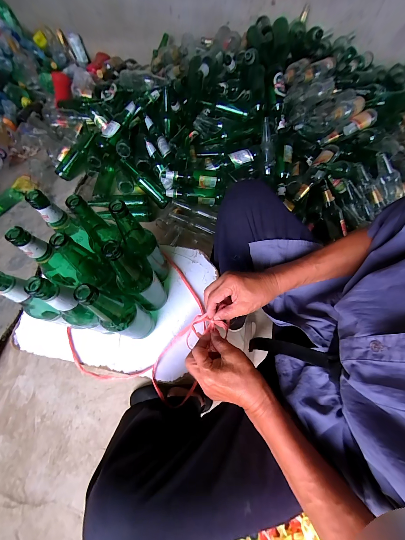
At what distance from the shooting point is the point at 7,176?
1.042 metres

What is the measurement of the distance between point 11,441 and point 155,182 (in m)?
1.018

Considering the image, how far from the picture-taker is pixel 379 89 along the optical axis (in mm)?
962

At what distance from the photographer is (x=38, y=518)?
1.947ft

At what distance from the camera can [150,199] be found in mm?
951

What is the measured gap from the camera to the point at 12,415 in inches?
26.67

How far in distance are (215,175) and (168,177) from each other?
18.8cm

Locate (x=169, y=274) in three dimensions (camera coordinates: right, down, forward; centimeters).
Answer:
(-8.6, 1.2, 56.3)

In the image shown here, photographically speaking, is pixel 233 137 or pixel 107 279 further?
pixel 233 137

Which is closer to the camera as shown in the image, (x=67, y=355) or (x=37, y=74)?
(x=67, y=355)

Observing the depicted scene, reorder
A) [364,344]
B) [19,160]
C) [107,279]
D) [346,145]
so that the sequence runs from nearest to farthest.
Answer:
[364,344], [107,279], [346,145], [19,160]

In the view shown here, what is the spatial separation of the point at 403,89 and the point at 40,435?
1.888 meters

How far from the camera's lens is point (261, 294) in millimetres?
364

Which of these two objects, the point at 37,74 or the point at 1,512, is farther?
the point at 37,74

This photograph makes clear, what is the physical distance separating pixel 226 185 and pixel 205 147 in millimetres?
177

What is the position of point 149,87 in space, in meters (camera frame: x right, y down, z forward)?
(-0.228, -0.781, 0.936)

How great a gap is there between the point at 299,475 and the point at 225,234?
15.92 inches

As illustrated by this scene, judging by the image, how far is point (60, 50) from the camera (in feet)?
3.917

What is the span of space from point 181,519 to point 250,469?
9.7 centimetres

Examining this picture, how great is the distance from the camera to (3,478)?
2.024 feet

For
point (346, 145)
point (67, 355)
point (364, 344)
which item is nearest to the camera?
point (364, 344)

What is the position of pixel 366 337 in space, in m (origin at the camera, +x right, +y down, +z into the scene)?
(0.185, 0.076, 0.247)

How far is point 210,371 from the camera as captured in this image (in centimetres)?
31.6
